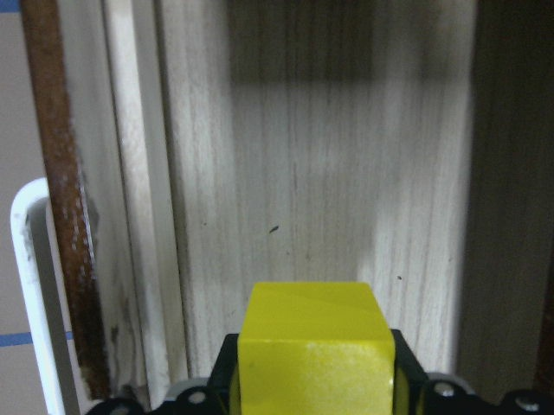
the depth at point 328,53?
173 mm
What is the distance between the camera and point 305,393?
131 mm
In this picture, how far from the camera is point 85,115?
113 mm
